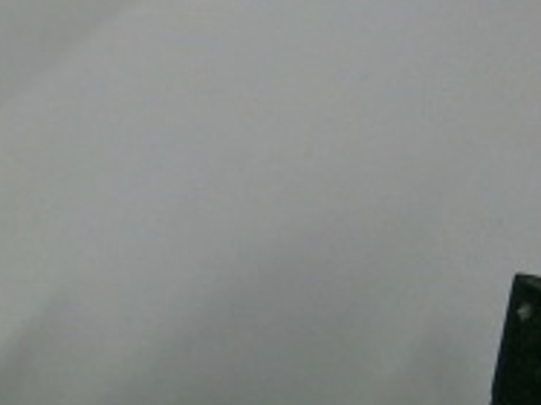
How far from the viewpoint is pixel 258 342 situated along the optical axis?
13.4 centimetres

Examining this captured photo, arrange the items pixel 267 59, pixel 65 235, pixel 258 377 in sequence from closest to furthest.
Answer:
pixel 258 377, pixel 65 235, pixel 267 59

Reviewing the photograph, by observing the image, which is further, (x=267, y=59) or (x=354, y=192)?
(x=267, y=59)

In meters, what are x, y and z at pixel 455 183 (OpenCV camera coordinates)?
(0.044, -0.004, 0.163)

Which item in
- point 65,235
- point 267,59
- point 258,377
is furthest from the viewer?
point 267,59

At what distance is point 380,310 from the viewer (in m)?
0.140

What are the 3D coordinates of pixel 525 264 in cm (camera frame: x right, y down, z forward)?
(5.6, 1.4, 14.8)

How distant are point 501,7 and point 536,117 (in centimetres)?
4.7

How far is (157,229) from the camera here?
0.153 m

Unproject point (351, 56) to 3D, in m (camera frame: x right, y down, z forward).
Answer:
(0.023, -0.042, 0.194)

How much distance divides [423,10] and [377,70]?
32 mm

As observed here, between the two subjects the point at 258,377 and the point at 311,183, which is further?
the point at 311,183

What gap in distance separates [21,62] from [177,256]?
0.092 m

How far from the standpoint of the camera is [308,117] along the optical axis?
0.583ft

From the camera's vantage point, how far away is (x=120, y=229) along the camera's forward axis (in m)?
0.153

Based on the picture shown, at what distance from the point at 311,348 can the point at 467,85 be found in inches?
3.64

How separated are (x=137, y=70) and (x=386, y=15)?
7.8 centimetres

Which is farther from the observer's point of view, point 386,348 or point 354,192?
point 354,192

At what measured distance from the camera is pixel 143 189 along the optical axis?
161 mm

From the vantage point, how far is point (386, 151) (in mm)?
169

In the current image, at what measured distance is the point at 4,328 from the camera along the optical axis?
0.135 meters

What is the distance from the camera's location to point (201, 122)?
176mm

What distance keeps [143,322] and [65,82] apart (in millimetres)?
88
